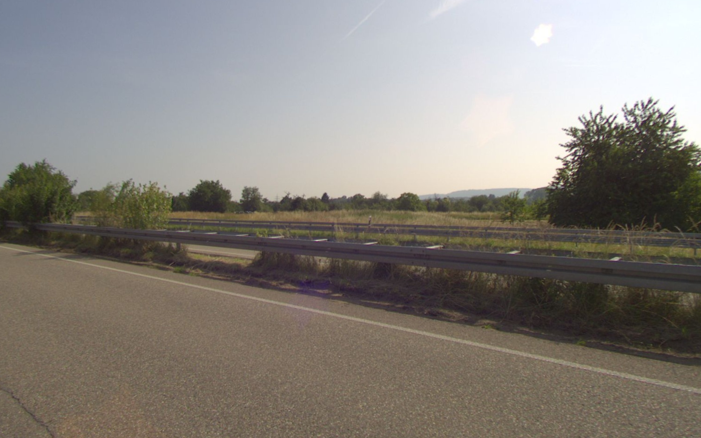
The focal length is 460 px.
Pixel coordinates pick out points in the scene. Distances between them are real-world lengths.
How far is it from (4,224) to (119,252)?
1382 cm

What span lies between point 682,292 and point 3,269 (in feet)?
43.1

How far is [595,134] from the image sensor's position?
125 ft

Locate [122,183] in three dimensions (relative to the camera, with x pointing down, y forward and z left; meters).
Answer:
(-1.23, 16.30, 8.12)

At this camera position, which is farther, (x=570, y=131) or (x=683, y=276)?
(x=570, y=131)

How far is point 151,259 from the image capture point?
12.8m

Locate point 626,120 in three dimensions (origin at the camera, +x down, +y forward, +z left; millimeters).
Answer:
(-7763, 37805, -22399)

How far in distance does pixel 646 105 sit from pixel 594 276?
38.6 metres

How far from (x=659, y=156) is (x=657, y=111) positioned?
4079 millimetres

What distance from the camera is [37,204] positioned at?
63.3ft

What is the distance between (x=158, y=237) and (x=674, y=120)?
37858 millimetres

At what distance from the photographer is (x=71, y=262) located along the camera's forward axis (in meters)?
12.0

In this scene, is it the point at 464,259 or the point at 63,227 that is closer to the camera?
the point at 464,259

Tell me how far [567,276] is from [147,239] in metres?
11.1

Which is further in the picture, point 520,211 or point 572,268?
point 520,211

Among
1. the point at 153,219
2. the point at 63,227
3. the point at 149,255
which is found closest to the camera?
the point at 149,255

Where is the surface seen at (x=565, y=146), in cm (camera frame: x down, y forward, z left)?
(-628, 4131, -1902)

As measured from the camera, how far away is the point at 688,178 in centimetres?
3454

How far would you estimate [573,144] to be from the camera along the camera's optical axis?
1531 inches

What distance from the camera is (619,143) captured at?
127 ft

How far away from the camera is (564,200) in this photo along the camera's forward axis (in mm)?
37645

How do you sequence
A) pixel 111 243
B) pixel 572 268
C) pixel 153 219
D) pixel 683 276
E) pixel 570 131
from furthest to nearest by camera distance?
pixel 570 131, pixel 111 243, pixel 153 219, pixel 572 268, pixel 683 276

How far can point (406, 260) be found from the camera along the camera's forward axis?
7456 millimetres
